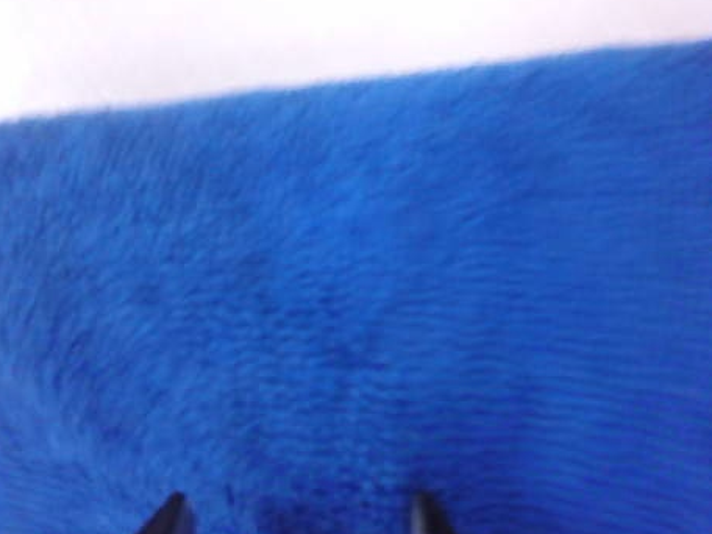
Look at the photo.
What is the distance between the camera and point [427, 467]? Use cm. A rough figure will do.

The depth is 13 centimeters.

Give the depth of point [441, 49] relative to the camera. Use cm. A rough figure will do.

13 centimeters from the camera.

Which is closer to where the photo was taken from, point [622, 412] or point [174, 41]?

Looks like point [622, 412].

